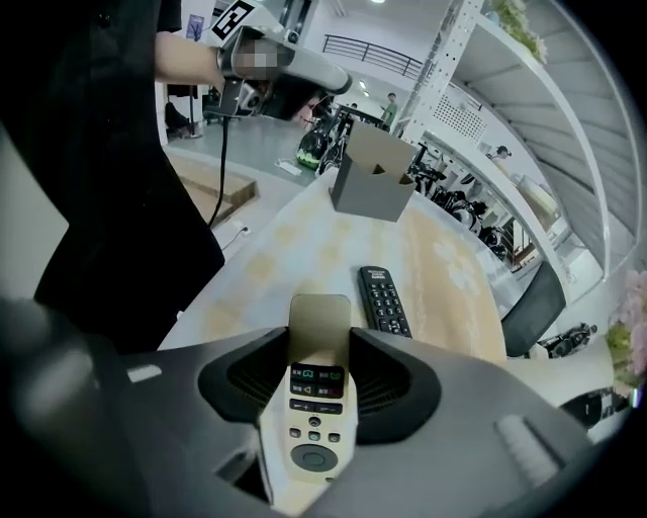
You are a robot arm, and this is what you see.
Could you figure out which of the black remote and the spot at (x=340, y=273) is farther away? Use a full sentence. If something is missing from the image, reply 'not visible'.
Of the black remote and the spot at (x=340, y=273), the one with the larger depth is the spot at (x=340, y=273).
